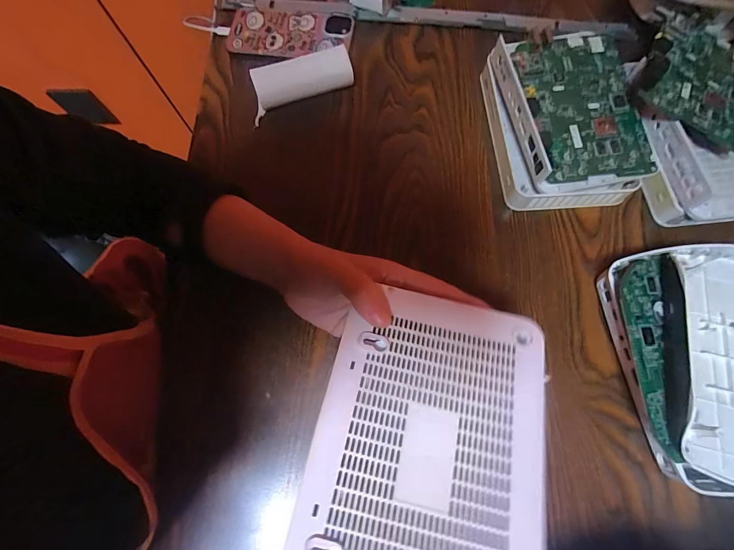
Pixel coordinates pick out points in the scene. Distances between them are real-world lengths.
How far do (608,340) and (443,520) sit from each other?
0.228 meters

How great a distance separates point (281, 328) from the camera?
1.012 feet

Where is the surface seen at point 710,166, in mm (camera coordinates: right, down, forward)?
(304, -96, 310)

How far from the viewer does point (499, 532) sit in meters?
0.166

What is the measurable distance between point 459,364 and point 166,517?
25.8cm

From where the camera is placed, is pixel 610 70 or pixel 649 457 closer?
pixel 649 457

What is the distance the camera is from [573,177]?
0.315 m

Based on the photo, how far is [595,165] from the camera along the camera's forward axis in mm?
313

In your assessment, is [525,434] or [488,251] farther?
[488,251]

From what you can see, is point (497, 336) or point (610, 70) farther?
point (610, 70)

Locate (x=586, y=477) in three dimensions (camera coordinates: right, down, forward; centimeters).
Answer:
(17.1, 15.7, 27.3)

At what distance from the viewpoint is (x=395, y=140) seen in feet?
1.188

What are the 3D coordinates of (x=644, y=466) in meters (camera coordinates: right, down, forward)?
(0.216, 0.150, 0.273)

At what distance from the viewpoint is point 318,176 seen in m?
0.356

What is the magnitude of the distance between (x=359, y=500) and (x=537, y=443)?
0.098 metres

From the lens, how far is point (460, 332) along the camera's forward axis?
0.687 feet

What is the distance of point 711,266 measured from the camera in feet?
0.925

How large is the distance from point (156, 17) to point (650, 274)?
0.756 m

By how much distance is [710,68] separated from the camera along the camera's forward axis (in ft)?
1.071

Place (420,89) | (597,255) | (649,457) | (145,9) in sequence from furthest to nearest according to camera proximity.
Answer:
(145,9), (420,89), (597,255), (649,457)

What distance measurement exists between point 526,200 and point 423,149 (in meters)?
0.113

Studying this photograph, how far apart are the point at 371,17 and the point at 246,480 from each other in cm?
47.9

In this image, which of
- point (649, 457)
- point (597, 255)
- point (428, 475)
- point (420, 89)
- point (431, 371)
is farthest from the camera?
point (420, 89)
